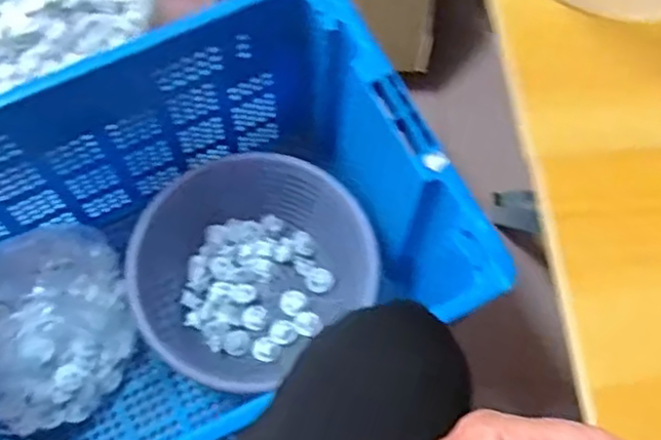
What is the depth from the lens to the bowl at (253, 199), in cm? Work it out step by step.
Opposite edges: (124, 272), (381, 272)
Physical size parallel to the image plane ≈ 33.0 cm
Apparent size = 381 - 124 = 257 px
Focal length ≈ 710 px
Depth = focal length · physical size / apparent size = 710 · 33.0 / 257 = 91.2 cm
